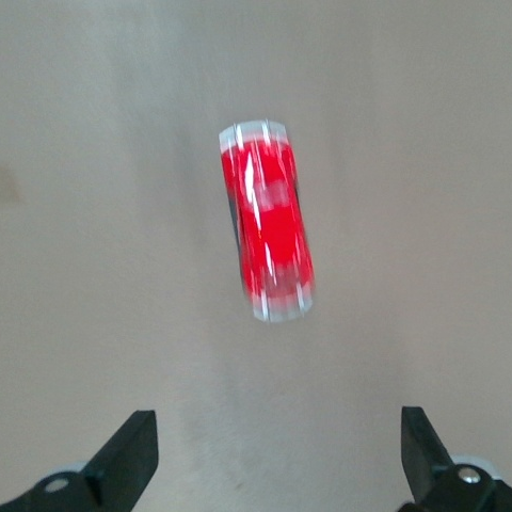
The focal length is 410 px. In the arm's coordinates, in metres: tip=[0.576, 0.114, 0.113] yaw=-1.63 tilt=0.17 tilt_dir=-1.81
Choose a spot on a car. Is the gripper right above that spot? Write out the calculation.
Car: at (257, 159)
Going straight down, the gripper lands at: (263, 331)
Gap right in the picture ≈ -0.002 m
Gap up in the picture ≈ 0.109 m
Picture right, in the arm's axes = (cos(yaw), sin(yaw)) = (cos(-1.63), sin(-1.63)) = (-0.059, -0.998)
Picture up, in the arm's axes = (-sin(yaw), cos(yaw)) = (0.998, -0.059)
Move = gap right × picture right + gap up × picture up = -0.002 × (-0.059, -0.998) + 0.109 × (0.998, -0.059) = (0.109, -0.004) m
Target = tip + move = (0.576, 0.114) + (0.109, -0.004) = (0.685, 0.110) m
Length of the move = √(0.109² + (-0.004)²) = 0.109 m
Lined up (within 0.02 m)? 0.109 ≥ 0.02, so no
